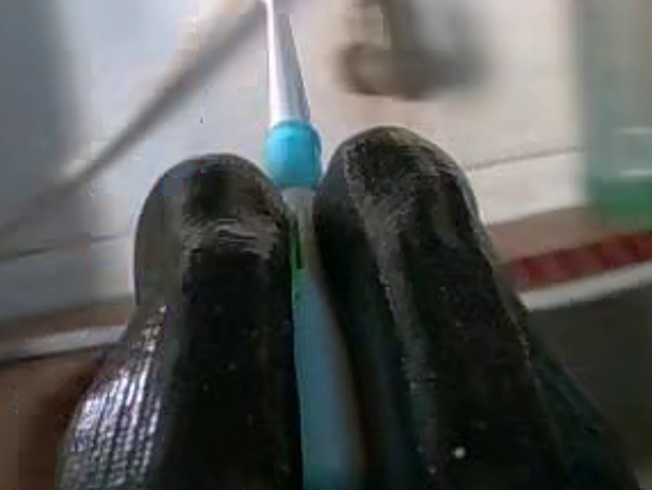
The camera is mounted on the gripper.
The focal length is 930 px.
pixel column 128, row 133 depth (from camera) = 0.507 m
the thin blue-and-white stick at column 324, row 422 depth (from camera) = 0.079 m
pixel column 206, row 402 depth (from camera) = 0.064 m
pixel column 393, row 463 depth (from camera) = 0.067 m
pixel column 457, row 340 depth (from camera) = 0.068 m
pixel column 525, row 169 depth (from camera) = 0.580 m
